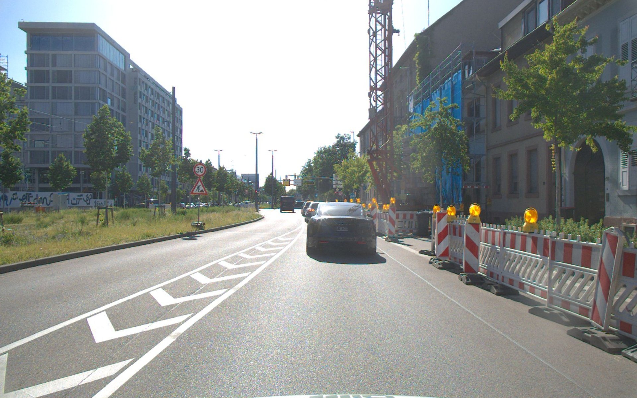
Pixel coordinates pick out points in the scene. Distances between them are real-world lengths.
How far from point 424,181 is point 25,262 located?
20466 millimetres

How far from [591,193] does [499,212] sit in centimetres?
879

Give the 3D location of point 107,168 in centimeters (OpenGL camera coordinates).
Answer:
(-1034, 124, -2567)

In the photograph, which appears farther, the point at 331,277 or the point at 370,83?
the point at 370,83

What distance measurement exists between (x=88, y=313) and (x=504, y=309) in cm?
578

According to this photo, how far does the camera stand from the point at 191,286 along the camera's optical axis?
9398mm

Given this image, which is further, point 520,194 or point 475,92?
point 475,92

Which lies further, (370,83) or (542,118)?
(370,83)

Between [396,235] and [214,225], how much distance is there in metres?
9.10

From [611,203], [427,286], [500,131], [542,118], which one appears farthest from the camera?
[500,131]

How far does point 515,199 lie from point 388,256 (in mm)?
14702

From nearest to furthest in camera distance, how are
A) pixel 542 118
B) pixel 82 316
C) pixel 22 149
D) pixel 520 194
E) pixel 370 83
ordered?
pixel 82 316
pixel 542 118
pixel 22 149
pixel 520 194
pixel 370 83

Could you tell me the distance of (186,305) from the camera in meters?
7.67

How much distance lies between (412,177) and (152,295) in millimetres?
25140

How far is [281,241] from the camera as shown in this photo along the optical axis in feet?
65.8

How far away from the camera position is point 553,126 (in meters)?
15.3

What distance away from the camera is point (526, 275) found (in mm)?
8490

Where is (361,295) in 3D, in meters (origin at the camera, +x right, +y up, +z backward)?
(0.61, -1.54, -8.72)

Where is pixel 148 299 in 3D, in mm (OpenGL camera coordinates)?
(-2646, -1501, -8102)

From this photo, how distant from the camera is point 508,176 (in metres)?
28.2

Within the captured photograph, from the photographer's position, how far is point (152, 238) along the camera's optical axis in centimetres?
1789

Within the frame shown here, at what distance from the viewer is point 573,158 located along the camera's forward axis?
2176 cm

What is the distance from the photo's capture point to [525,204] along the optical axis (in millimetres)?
26150
